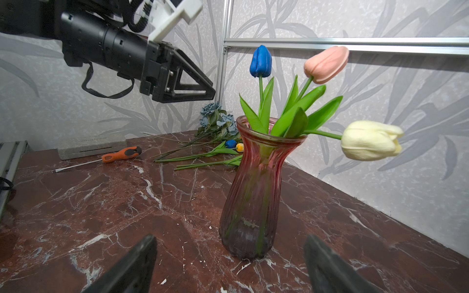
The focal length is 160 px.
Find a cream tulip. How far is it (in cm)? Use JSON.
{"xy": [368, 139], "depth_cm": 14.5}
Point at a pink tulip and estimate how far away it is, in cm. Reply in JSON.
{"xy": [325, 65], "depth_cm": 18.8}
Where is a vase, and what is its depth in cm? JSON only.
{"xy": [250, 214], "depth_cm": 25.0}
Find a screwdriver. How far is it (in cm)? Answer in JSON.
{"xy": [129, 153], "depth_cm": 49.5}
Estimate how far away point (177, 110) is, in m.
0.80
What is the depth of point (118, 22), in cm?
22.9
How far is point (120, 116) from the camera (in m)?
0.66
